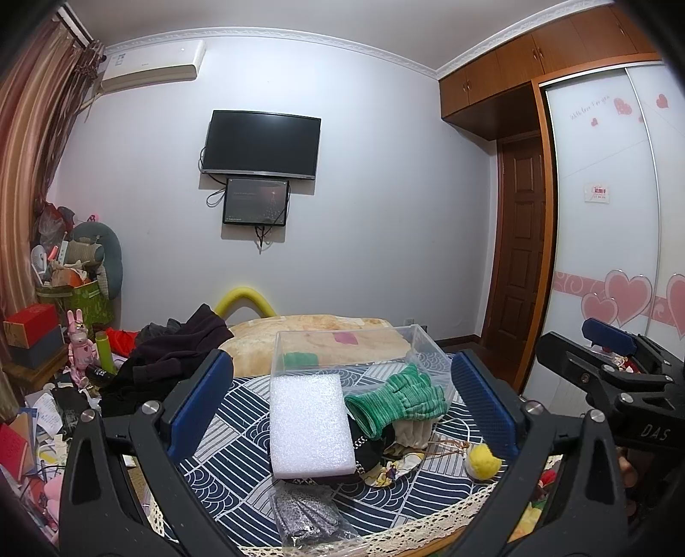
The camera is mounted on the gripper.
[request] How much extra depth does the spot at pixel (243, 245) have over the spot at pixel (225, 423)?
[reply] Around 127 centimetres
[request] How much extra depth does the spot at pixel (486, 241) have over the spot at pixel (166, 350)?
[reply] Around 147 centimetres
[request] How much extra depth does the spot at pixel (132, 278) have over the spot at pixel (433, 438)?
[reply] Around 104 centimetres
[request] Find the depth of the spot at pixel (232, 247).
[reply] Around 155 centimetres
